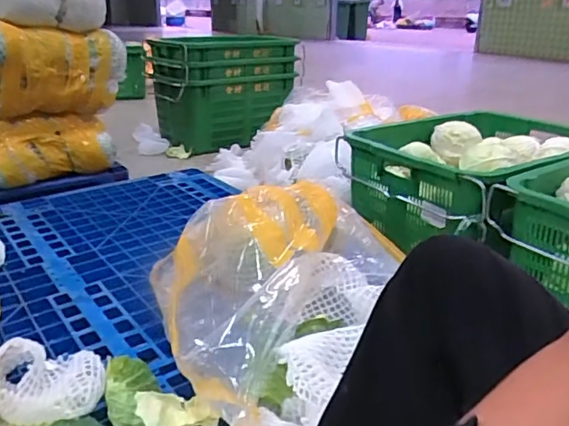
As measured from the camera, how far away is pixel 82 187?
157.5 centimetres

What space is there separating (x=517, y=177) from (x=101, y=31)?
123.1cm

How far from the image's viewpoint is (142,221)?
135.4 cm

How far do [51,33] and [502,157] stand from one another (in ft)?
4.345

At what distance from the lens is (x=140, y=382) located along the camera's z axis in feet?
2.493

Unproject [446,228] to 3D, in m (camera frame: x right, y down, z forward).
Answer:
(0.359, 0.034, 1.154)

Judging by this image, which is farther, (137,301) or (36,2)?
(36,2)

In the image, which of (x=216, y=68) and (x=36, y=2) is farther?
(x=216, y=68)

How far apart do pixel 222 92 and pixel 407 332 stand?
1877 millimetres

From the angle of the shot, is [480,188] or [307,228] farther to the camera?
[480,188]

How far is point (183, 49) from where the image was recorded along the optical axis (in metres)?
2.218

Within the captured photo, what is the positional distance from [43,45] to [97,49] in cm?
14.8

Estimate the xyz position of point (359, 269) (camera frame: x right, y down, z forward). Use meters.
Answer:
(0.128, 0.095, 0.891)

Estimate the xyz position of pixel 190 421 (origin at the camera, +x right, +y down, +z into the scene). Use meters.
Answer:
(-0.132, 0.293, 0.749)

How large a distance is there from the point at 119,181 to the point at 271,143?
490 millimetres

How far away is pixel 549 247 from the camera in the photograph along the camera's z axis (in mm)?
999

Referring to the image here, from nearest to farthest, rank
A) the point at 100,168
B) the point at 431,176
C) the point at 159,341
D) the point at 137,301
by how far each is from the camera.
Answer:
the point at 159,341
the point at 137,301
the point at 431,176
the point at 100,168

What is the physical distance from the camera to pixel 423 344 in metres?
0.601

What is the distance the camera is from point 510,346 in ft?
1.885

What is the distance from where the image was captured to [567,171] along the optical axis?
115.5 cm

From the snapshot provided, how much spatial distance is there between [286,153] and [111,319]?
85.2 cm

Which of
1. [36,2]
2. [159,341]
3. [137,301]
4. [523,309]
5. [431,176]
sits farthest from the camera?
[36,2]

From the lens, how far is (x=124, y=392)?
0.656 meters
